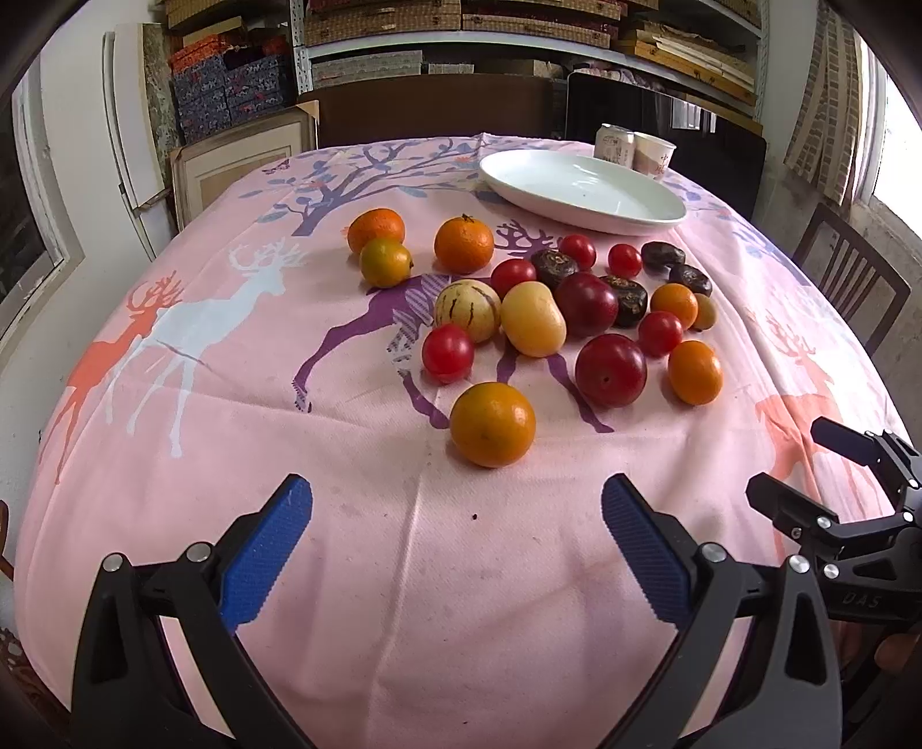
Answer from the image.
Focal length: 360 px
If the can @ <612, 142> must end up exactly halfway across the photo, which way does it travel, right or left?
left
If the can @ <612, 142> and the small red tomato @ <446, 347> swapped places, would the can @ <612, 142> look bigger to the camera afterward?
yes
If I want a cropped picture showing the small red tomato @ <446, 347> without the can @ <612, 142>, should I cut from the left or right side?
right
